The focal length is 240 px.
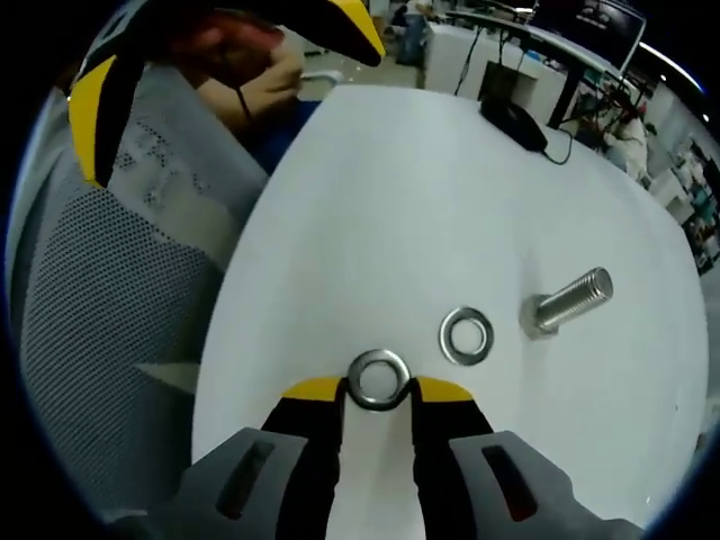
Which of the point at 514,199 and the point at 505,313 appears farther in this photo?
the point at 514,199

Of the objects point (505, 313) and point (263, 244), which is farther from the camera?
point (263, 244)

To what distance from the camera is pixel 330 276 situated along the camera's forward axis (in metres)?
0.152

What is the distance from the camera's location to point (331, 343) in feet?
0.438

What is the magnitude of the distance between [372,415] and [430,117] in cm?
30.9

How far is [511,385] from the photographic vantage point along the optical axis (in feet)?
0.388

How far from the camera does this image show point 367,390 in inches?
4.79

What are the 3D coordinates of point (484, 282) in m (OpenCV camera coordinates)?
(0.078, 0.006, 0.148)

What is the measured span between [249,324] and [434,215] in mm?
153

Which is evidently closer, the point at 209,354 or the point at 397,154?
the point at 209,354

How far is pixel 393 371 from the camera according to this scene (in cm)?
12.6

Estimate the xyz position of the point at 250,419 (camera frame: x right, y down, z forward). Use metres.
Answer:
(-0.072, 0.088, 0.112)

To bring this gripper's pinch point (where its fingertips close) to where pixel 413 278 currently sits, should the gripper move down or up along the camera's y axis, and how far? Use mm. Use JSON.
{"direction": "up", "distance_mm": 59}

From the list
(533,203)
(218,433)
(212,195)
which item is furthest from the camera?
(533,203)

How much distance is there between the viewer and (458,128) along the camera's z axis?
0.762 ft

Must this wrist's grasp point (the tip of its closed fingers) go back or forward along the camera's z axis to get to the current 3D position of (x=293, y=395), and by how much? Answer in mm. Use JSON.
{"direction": "back", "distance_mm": 44}

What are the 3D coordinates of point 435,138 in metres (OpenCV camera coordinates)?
(0.072, -0.145, 0.219)

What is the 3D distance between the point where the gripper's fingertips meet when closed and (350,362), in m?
0.019

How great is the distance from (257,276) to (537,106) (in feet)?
6.906

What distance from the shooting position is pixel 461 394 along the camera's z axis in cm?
8.1

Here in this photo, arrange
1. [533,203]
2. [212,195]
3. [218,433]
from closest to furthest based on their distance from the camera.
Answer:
[218,433], [212,195], [533,203]

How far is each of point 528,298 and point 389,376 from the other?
0.111 meters

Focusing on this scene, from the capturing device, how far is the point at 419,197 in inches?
7.09

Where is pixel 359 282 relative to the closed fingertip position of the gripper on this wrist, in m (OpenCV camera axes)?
(-0.010, -0.056, 0.024)

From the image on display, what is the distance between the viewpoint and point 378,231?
0.546ft

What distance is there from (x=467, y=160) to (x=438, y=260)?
0.126 m

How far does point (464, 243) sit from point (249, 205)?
184 millimetres
